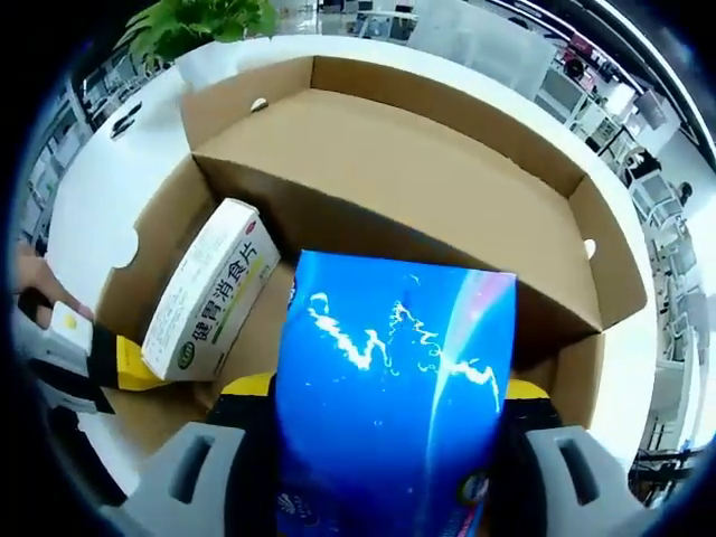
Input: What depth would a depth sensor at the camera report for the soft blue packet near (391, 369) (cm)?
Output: 7.2 centimeters
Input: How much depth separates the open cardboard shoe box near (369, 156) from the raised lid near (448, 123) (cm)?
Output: 5.3 centimeters
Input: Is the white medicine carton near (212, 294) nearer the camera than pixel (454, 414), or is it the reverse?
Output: pixel (454, 414)
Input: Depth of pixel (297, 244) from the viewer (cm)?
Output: 15.0 centimeters
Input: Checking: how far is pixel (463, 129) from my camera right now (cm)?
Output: 17.3 centimeters
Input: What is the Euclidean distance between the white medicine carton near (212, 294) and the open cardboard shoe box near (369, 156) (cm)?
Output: 12.0 centimeters
